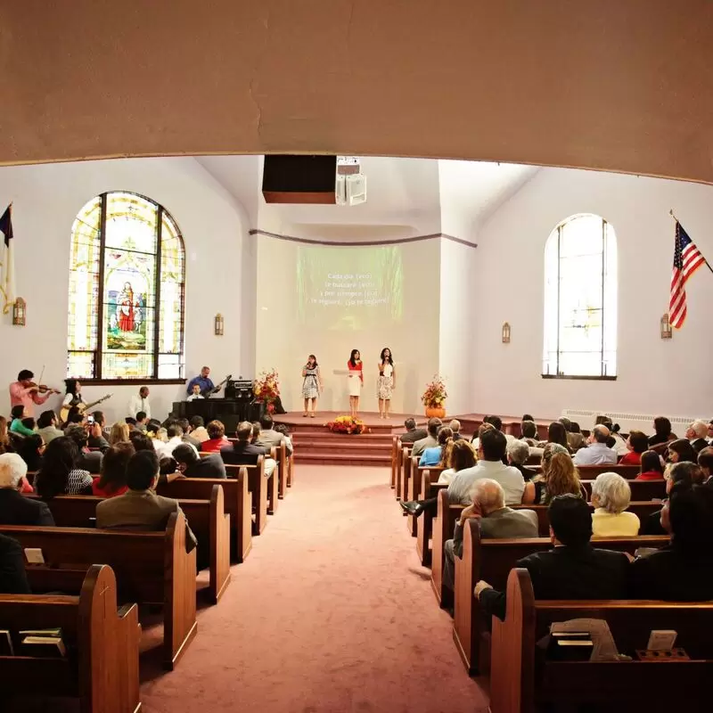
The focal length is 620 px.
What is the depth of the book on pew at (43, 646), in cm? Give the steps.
Opposite edges: (20, 646), (65, 648)
Actual size ≈ 15.4 cm
Apparent size = √((65 − 20)² + (648 − 646)²) = 45 px
Distance = focal length × actual size ÷ apparent size = 620 × 15.4 ÷ 45 = 212.2 cm
